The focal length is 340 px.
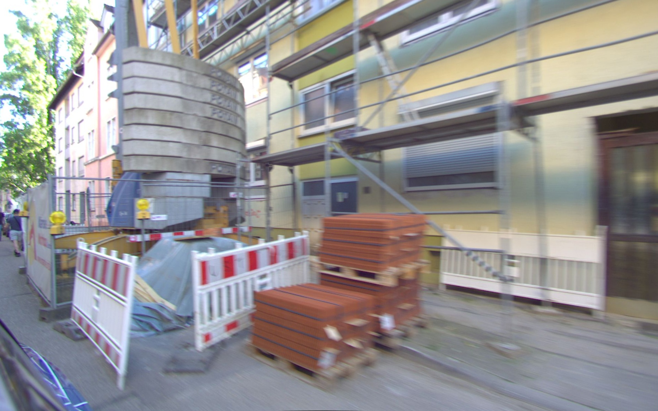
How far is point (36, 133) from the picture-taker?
126 feet

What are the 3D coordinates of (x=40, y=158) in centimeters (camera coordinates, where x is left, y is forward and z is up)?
(3353, 4054, 528)

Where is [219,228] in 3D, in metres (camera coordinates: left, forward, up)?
(2.12, 6.94, -0.47)

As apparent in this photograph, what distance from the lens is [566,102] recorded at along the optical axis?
3.88m

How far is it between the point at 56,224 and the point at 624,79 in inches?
270

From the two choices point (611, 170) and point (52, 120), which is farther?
point (52, 120)

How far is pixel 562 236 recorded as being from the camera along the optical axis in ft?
15.4

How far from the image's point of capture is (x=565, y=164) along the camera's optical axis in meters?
4.73

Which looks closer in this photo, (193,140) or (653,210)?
(653,210)

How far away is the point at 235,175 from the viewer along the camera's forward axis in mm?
7619

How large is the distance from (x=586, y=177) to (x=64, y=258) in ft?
25.3

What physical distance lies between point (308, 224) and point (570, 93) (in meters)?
6.14

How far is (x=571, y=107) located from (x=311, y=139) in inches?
218

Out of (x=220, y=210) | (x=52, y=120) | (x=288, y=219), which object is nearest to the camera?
(x=220, y=210)

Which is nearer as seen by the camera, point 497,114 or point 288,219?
point 497,114

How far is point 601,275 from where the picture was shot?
445 cm

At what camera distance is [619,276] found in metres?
4.43

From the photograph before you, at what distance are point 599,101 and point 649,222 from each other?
179 centimetres

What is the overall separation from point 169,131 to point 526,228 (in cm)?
632

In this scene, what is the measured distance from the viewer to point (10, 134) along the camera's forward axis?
136 ft

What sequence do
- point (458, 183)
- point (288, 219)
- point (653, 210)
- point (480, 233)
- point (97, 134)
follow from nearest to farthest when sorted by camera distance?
point (653, 210) < point (480, 233) < point (458, 183) < point (288, 219) < point (97, 134)

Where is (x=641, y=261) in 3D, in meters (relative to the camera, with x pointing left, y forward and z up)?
(-4.03, 4.35, -0.70)

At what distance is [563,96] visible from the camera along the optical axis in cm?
351
